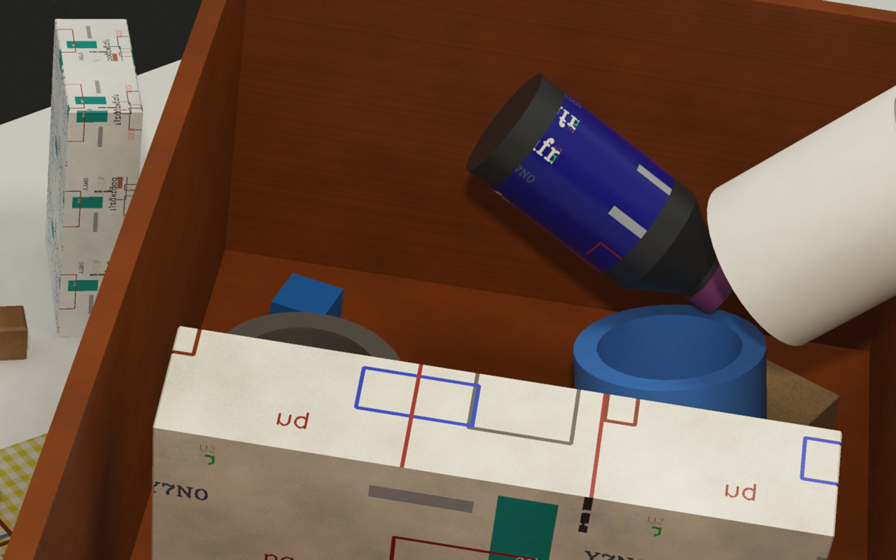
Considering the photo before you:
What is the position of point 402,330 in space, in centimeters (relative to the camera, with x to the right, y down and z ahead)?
(-2.6, 2.9, 179.1)

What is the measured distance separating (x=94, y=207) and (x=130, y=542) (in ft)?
0.675

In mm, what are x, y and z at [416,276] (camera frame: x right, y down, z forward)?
(-18, -2, 1831)

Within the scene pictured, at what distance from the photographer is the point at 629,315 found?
1.691 m

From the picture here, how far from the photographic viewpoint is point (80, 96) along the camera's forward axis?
5.515ft

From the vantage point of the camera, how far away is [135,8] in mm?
3451

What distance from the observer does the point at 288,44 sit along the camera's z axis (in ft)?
5.745

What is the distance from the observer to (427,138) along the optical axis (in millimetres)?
1776

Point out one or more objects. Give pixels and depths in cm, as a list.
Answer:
- box (89, 159): 168.9 cm

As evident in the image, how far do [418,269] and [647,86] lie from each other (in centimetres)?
18.4

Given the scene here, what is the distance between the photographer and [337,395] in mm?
1412

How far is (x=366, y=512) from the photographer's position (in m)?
1.418

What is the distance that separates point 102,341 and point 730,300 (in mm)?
524

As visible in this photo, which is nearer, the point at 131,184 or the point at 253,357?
the point at 253,357

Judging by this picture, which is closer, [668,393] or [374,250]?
[668,393]

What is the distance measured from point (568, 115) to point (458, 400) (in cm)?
26.9

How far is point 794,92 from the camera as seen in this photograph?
1732 millimetres

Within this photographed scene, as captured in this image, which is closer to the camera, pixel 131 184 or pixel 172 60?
pixel 131 184
